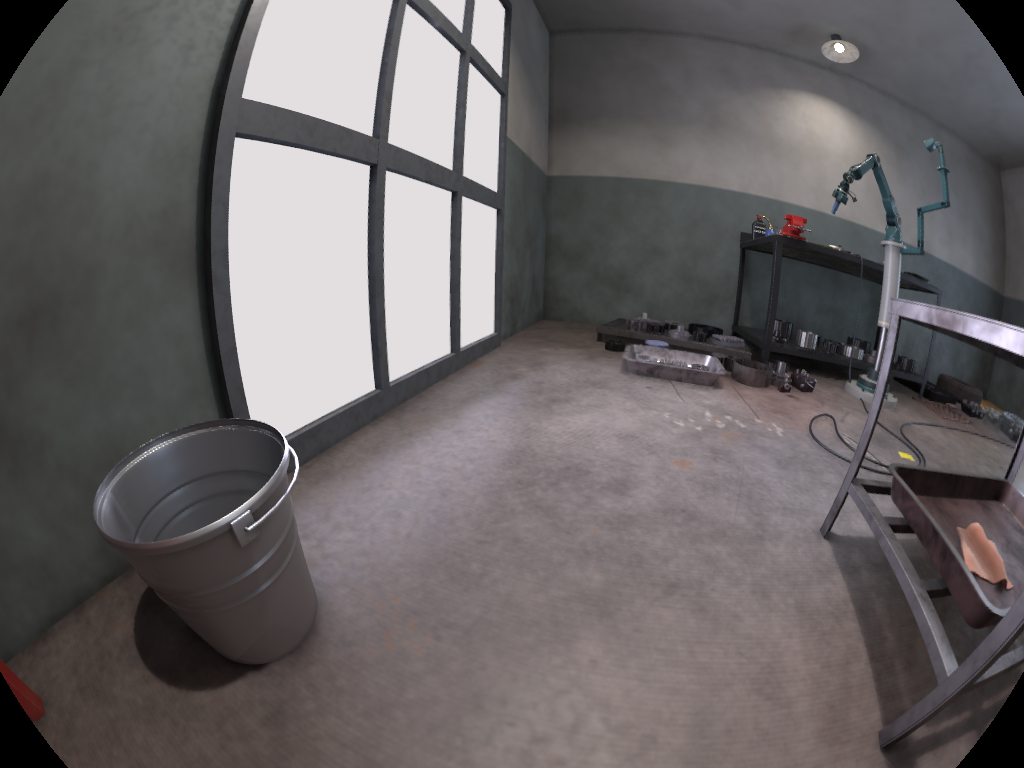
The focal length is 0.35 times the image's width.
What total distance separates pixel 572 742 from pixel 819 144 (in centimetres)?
376.1

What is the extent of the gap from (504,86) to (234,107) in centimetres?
161.1

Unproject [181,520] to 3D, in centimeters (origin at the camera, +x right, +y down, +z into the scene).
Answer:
(-49.4, 20.4, 33.5)

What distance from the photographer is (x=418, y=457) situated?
2.743 feet

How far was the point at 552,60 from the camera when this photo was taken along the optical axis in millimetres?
2188

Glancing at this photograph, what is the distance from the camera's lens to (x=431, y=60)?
0.907 meters

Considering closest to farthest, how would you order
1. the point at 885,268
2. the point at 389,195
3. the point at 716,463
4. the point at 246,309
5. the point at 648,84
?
1. the point at 246,309
2. the point at 716,463
3. the point at 389,195
4. the point at 885,268
5. the point at 648,84

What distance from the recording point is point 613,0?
1.488m

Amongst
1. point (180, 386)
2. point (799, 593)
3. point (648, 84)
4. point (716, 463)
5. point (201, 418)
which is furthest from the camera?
point (648, 84)

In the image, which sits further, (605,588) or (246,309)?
(246,309)

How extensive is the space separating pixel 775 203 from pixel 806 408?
194.9 centimetres

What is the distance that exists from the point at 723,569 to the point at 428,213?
4.399 feet

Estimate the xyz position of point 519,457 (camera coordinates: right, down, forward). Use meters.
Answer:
(0.018, 0.181, 0.857)

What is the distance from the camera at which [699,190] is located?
2.227 metres

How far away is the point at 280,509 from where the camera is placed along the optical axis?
1.023ft

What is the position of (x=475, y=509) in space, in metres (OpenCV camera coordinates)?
(-0.071, 0.246, 0.661)

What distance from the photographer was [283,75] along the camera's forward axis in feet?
1.501

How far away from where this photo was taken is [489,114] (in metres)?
1.429

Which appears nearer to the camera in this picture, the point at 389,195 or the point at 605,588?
the point at 605,588

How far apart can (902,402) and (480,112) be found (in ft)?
9.810

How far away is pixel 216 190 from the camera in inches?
16.49

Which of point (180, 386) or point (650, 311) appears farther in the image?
point (650, 311)

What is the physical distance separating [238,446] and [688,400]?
1375 mm
